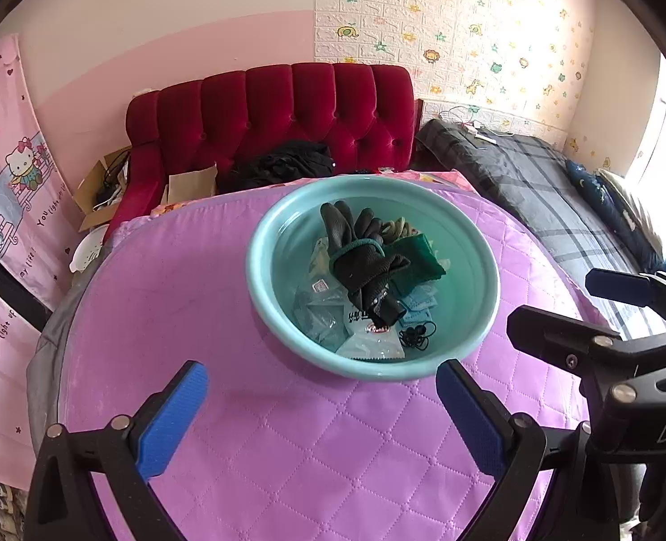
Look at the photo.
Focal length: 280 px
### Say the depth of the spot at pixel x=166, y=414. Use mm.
The depth is 72 mm.

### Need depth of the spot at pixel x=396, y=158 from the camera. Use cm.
About 118.1 cm.

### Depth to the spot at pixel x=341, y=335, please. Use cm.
It's 28.9 cm away.

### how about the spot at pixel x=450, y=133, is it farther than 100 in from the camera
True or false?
False.

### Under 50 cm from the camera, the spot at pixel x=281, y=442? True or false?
True.

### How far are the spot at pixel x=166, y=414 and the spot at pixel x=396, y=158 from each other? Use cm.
129.7 cm or so.

